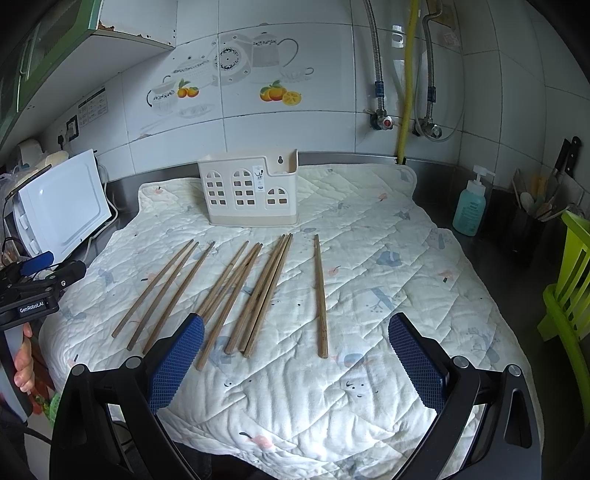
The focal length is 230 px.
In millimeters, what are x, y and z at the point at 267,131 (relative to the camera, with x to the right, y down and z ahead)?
(-67, -298, 510)

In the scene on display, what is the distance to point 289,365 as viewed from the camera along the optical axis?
21.0cm

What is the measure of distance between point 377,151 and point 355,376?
528mm

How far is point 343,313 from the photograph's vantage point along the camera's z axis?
262 millimetres

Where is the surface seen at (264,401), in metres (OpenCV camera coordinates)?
(-0.027, 0.140, 0.176)

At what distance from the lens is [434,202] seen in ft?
1.820

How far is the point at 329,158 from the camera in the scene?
1.711 ft

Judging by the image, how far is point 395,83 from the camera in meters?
0.409

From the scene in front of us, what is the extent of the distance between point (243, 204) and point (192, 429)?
1.248 ft

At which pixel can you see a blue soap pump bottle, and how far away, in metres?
[470, 206], 0.382 metres

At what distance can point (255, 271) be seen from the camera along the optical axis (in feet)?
1.100

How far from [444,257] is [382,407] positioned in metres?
0.280

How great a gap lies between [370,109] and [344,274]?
16.64 inches

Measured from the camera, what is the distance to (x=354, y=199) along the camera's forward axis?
0.539m

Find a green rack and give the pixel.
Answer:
[568,280]

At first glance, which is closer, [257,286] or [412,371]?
[412,371]

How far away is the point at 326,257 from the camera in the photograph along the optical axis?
1.171 feet

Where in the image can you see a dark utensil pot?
[531, 225]

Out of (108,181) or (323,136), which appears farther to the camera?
(108,181)
